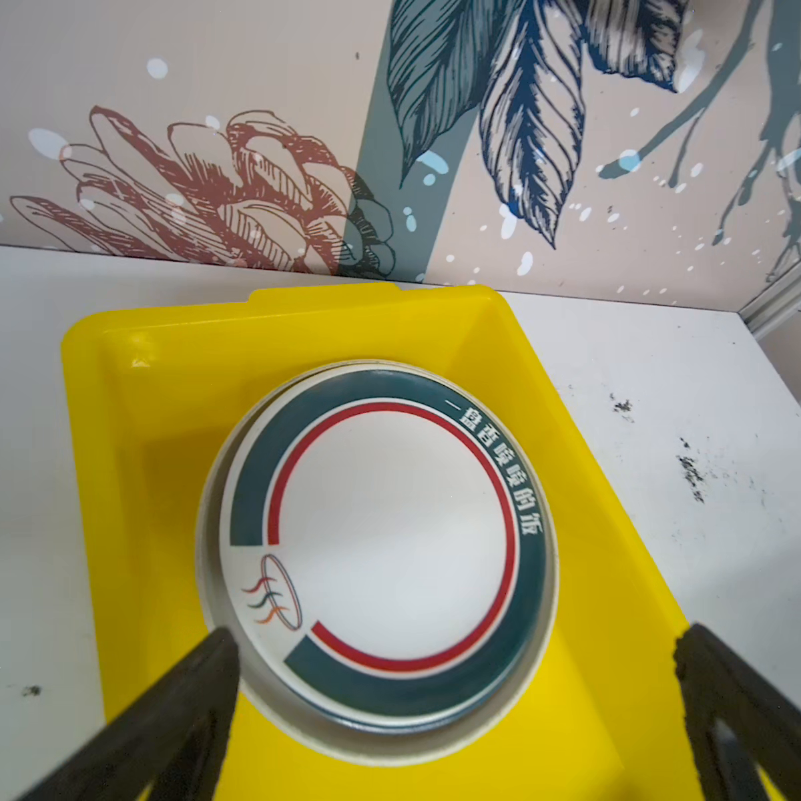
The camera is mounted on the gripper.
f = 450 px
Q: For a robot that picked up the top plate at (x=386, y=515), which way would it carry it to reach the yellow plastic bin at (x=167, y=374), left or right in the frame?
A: left
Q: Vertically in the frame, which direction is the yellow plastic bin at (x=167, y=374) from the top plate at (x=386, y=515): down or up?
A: up
